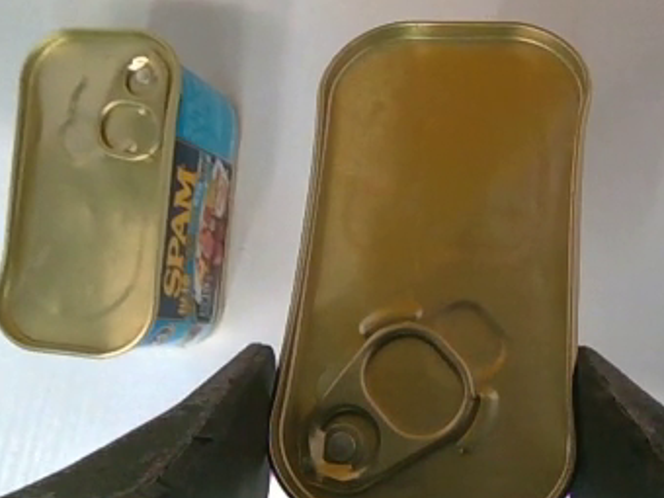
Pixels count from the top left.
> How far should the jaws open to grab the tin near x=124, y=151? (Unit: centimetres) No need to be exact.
7 cm
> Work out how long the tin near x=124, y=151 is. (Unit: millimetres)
100 mm
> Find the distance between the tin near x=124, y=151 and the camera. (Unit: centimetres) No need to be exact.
23 cm
